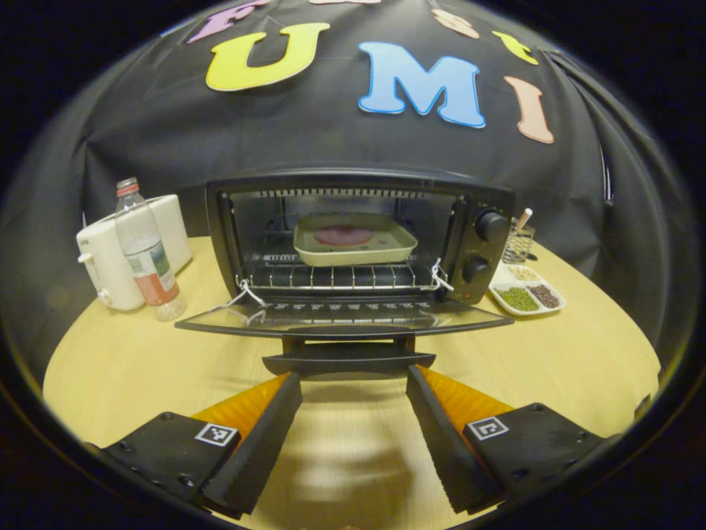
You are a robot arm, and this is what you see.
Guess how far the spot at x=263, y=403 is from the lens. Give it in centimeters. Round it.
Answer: About 9 centimeters
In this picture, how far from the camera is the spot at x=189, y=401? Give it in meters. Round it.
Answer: About 0.17 meters
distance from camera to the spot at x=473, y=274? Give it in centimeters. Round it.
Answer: About 27 centimeters
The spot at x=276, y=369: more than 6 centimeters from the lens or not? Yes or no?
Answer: Yes
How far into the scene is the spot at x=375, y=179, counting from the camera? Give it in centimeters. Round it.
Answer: About 22 centimeters
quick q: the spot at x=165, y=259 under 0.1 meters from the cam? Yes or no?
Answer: No
